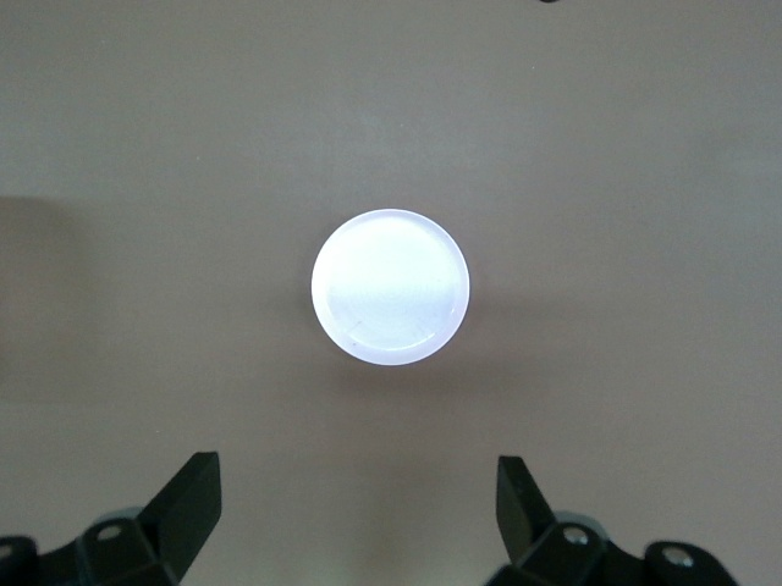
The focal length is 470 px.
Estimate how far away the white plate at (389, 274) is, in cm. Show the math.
Actual span: about 18.4 cm
Edge pixels: (312, 286), (468, 286)
Apparent span = 468 - 312 = 156 px
Distance = focal length * actual span / apparent span = 470 * 18.4 / 156 = 55.4 cm
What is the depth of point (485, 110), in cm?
53.7
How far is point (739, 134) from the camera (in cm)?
53.7
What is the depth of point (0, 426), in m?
0.605
